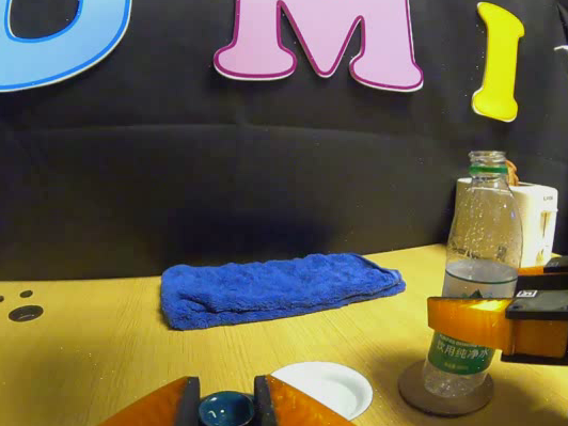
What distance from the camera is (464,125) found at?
0.56m

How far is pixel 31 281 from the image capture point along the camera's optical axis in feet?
1.49

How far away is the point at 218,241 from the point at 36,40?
1.368 feet

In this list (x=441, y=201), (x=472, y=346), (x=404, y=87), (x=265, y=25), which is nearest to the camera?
(x=472, y=346)

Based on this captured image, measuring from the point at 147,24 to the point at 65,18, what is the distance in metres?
0.11

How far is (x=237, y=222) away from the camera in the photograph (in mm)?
498

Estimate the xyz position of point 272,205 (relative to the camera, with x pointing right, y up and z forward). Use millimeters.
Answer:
(-16, 13, 503)

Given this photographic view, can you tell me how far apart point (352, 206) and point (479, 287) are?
0.35 meters

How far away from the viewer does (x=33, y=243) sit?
412 millimetres

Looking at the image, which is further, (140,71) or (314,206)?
(314,206)

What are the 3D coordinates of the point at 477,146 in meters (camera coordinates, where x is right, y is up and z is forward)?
(0.389, 0.147, 0.588)

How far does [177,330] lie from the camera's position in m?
0.37

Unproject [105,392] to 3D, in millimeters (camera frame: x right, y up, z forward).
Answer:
(-152, -185, 236)

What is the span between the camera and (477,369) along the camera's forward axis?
209mm

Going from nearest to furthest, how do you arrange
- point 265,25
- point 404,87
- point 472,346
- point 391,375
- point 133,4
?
point 472,346
point 391,375
point 133,4
point 265,25
point 404,87

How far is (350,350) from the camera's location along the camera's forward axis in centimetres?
33.1

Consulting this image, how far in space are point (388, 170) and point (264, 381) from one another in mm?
477

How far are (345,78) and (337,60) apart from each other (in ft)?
0.11

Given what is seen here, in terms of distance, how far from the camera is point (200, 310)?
38.7 cm

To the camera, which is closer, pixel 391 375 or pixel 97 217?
pixel 391 375

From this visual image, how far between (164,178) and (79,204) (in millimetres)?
130

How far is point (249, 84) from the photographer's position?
1.383 feet

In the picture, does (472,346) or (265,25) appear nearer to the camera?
(472,346)
